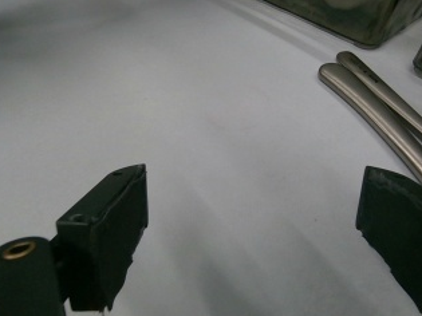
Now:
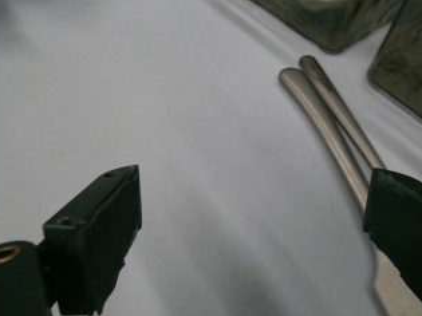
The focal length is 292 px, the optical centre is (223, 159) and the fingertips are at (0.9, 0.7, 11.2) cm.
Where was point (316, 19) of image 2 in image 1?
[349, 16]
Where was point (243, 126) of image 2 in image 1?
[288, 123]
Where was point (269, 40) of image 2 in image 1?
[301, 41]
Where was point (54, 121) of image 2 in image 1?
[82, 130]
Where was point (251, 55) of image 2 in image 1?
[284, 55]
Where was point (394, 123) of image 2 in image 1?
out of view
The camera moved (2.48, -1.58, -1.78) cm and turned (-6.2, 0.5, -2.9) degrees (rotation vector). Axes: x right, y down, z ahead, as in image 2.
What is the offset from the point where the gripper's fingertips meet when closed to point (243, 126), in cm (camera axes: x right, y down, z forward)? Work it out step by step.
Match in image 1: (288, 123)
Lens distortion: small
Without the rotation = (288, 123) rotated by (6.2, -0.5, 2.9) degrees = (289, 94)
Shift in x = 289 - 243 = 46 px
Pixels from centre = 289 - 223 = 66 px
Depth = (focal length * move right - pixels from centre * move ahead) / shift = (292 * 2.48 - 66 * (-1.78)) / 46 = (724.16 - (-117.48)) / 46 = 841.64 / 46 = 18.3 cm
Right of the camera = (x - centre x) * depth / focal length = (243 - 223) * 18.3 / 292 = 1.3 cm
Down from the camera = (y - centre y) * depth / focal length = (126 - 159) * 18.3 / 292 = -2.1 cm
Offset = (right, down, depth) - fingertips = (1.3, -2.1, 18.3) - (0.9, 0.7, 11.2) = (0.4, -2.8, 7.1) cm
Between the fingers? no
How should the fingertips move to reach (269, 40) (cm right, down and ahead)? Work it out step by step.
Match in image 1: (301, 41)
Lens distortion: small
Without the rotation = (301, 41) rotated by (6.2, -0.5, 2.9) degrees = (309, 7)
Shift in x = 309 - 269 = 40 px
Pixels from centre = 309 - 223 = 86 px
Depth = (focal length * move right - pixels from centre * move ahead) / shift = (292 * 2.48 - 86 * (-1.78)) / 40 = (724.16 - (-153.08)) / 40 = 877.24 / 40 = 21.9 cm
Right of the camera = (x - centre x) * depth / focal length = (269 - 223) * 21.9 / 292 = 3.4 cm
Down from the camera = (y - centre y) * depth / focal length = (40 - 159) * 21.9 / 292 = -8.9 cm
Offset = (right, down, depth) - fingertips = (3.4, -8.9, 21.9) - (0.9, 0.7, 11.2) = (2.5, -9.6, 10.7) cm
Between the fingers? no
